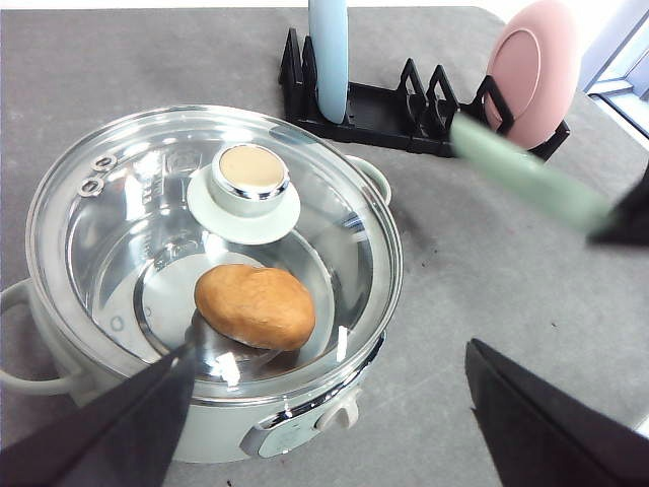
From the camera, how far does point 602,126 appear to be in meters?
0.90

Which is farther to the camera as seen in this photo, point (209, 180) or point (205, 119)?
point (205, 119)

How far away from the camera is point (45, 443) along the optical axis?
0.08 m

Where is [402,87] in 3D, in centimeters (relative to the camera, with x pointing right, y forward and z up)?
(9.8, 70.2, 23.6)

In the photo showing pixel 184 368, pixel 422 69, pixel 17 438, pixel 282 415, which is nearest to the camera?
pixel 184 368

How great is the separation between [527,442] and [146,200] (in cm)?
33.1

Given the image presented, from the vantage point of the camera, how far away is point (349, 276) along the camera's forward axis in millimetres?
403

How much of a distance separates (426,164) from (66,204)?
480 mm

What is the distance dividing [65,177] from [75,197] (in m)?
0.01

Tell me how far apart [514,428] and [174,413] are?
0.252ft

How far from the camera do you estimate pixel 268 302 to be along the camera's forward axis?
33.0 centimetres

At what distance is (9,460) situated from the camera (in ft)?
0.24

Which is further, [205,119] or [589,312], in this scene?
[589,312]

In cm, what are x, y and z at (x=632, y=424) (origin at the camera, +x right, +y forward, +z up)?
(31.3, 49.0, -19.3)

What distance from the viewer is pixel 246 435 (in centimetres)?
28.1

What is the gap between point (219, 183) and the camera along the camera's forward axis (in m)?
0.27

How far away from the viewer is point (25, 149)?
0.47m

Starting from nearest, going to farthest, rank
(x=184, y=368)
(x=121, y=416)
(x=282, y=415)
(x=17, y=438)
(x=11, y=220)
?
(x=121, y=416) < (x=184, y=368) < (x=282, y=415) < (x=17, y=438) < (x=11, y=220)

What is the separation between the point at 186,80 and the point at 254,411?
49.6 cm

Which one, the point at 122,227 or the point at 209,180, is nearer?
the point at 209,180

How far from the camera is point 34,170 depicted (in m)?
0.46

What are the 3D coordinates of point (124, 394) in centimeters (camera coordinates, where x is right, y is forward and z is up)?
(-4.4, 9.5, -3.1)
